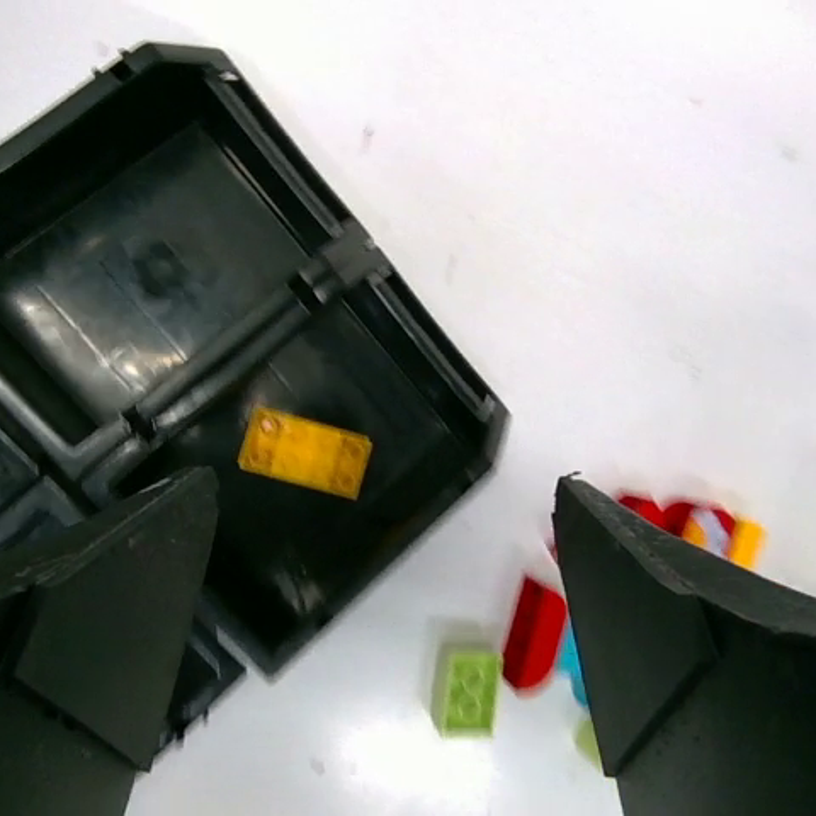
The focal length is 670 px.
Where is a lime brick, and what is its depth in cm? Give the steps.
Location: (468, 691)
Edge pixels: (460, 735), (472, 648)
Apparent span = √((472 - 460)² + (735 - 648)²) = 88 px
Actual span ≈ 5.0 cm
Depth = focal length × actual span / apparent span = 670 × 5.0 / 88 = 38.1 cm
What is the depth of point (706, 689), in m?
0.074
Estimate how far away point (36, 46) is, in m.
0.335
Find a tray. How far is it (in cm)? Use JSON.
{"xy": [388, 485], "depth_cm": 38.0}
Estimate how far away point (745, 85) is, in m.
0.454
